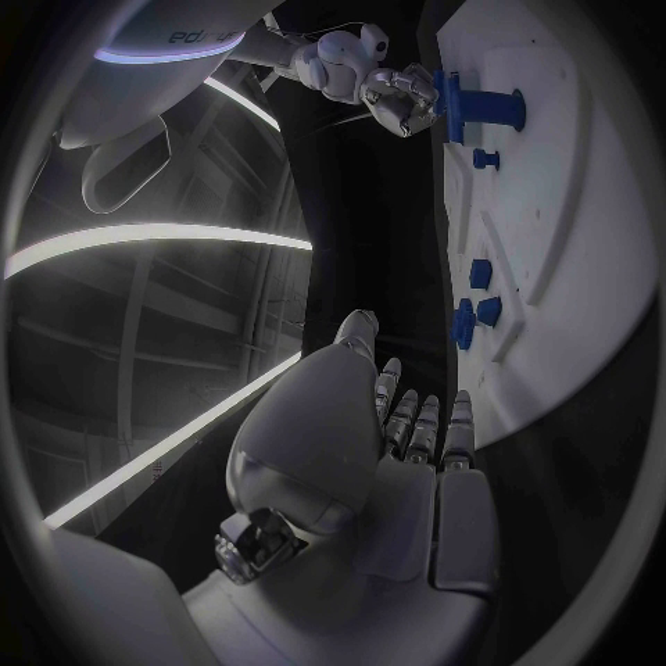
point (465, 178) depth from viewpoint (mm) = 163
straight-line distance point (465, 178) to point (466, 229) (mm) = 57
point (466, 229) camera depth (mm) = 202
